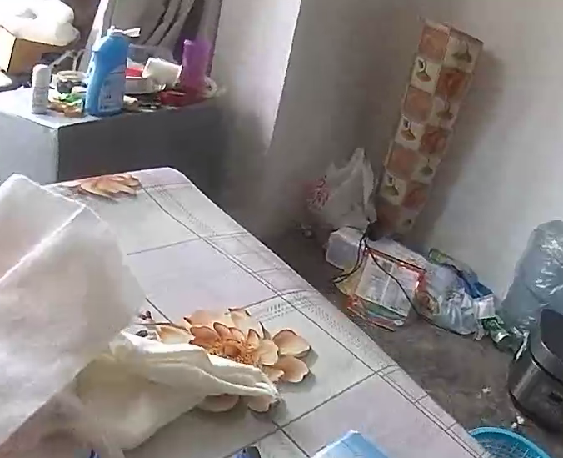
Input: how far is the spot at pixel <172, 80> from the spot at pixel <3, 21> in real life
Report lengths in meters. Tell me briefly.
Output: About 0.62 m, straight-line.
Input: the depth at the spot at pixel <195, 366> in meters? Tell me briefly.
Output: Its depth is about 0.27 m.
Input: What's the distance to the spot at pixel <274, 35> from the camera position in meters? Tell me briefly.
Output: 1.39 m from the camera.
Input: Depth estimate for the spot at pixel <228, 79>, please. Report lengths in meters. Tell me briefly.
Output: About 1.52 m.
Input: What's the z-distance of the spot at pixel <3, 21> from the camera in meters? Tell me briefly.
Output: Estimated at 1.35 m.
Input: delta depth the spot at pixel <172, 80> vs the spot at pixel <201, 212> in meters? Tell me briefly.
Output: Something like 0.77 m.
